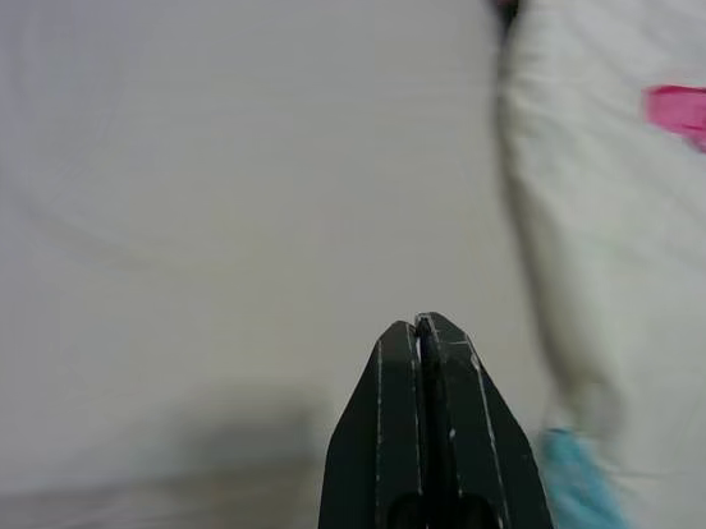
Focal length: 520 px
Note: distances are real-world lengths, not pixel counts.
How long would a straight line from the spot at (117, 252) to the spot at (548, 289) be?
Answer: 31.5 centimetres
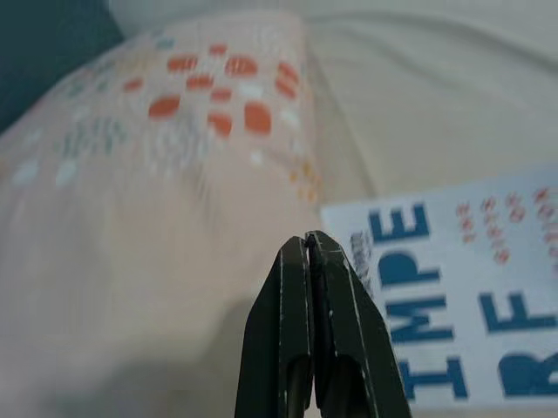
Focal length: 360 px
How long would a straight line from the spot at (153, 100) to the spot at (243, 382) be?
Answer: 29.3 centimetres
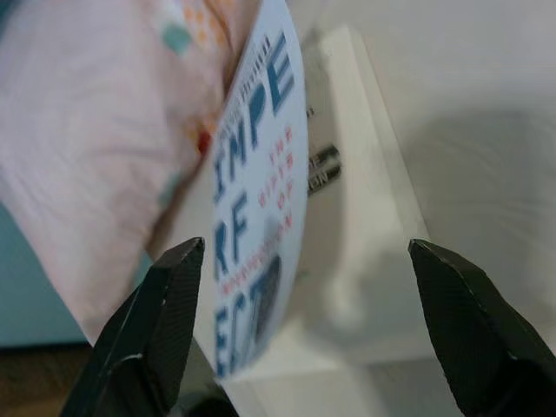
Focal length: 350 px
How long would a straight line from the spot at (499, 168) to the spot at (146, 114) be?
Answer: 24.6 centimetres
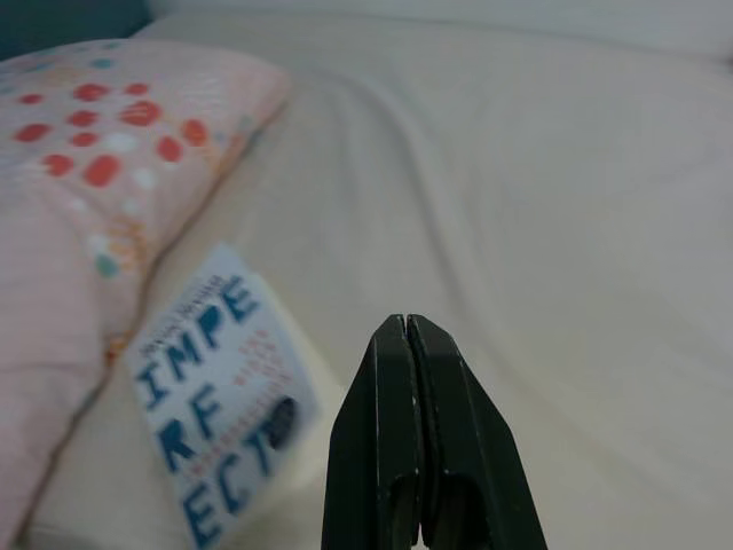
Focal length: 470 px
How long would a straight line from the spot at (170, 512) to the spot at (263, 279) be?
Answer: 21.5 centimetres
